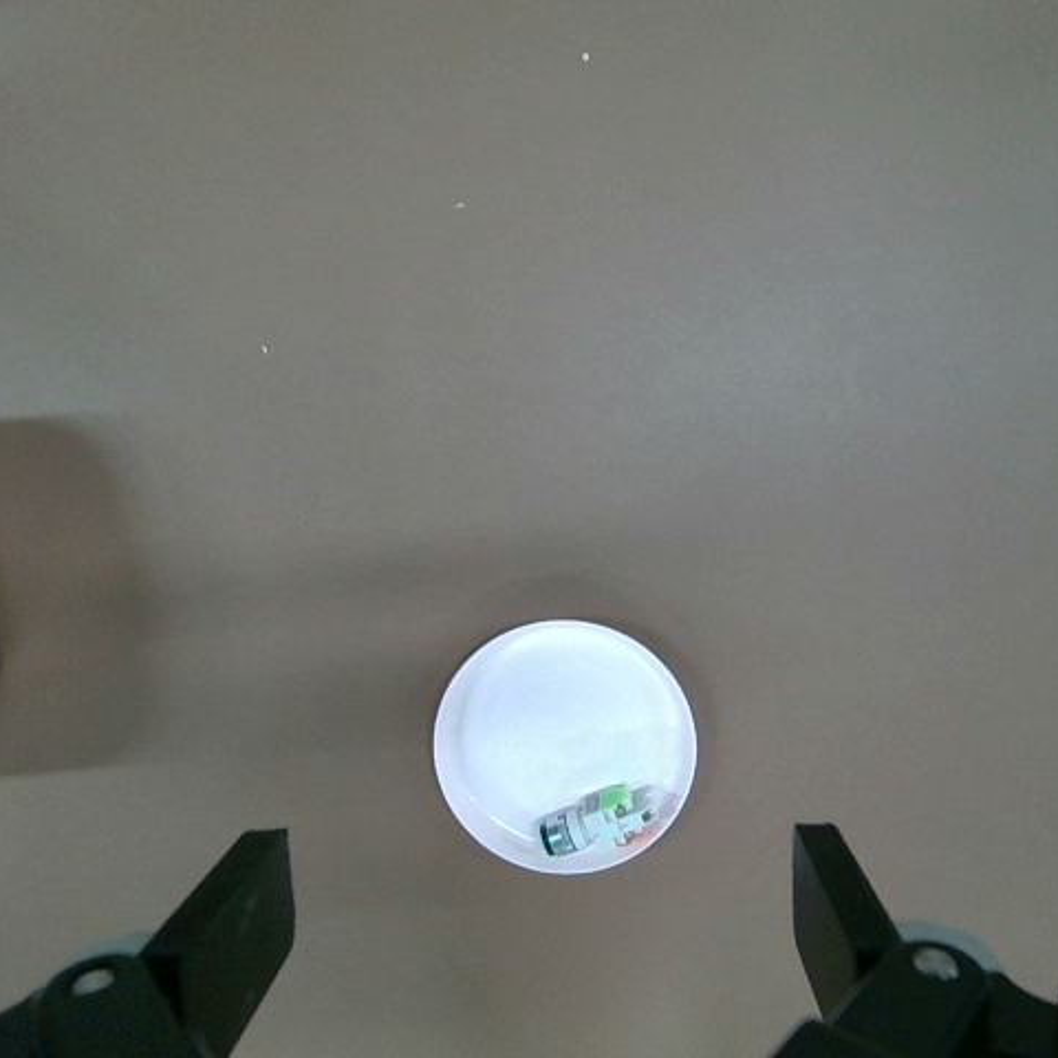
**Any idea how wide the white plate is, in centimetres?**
18.0 cm

